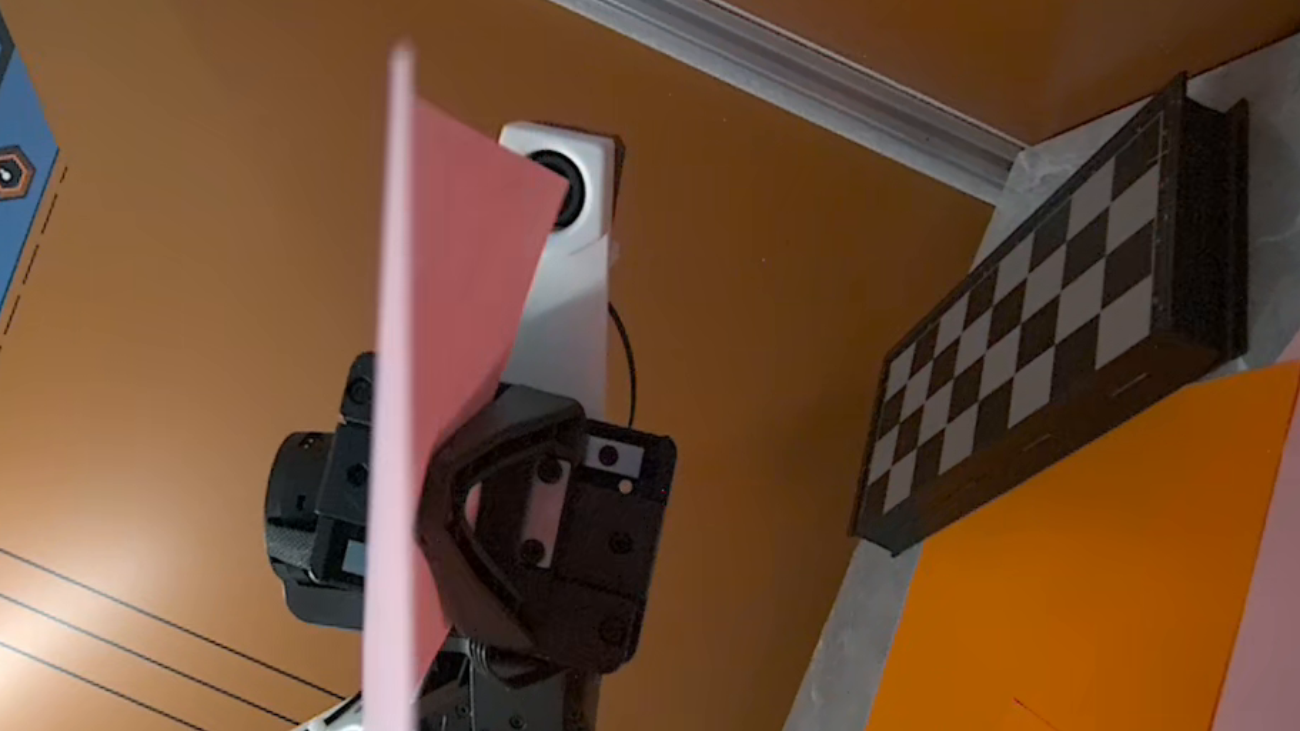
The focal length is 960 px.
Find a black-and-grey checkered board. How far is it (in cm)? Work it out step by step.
Position in the image: (1063, 306)
Edges: (865, 534), (1232, 185)
Apparent size = sqrt((1232 - 865)^2 + (534 - 185)^2) = 506 px
Actual size ≈ 30.5 cm
Distance from the camera = focal length * actual size / apparent size = 960 * 30.5 / 506 = 57.9 cm
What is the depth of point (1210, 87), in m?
0.557
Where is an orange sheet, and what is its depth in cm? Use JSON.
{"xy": [1082, 591], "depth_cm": 49.3}
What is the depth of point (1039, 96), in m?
0.720
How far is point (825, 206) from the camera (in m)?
0.849
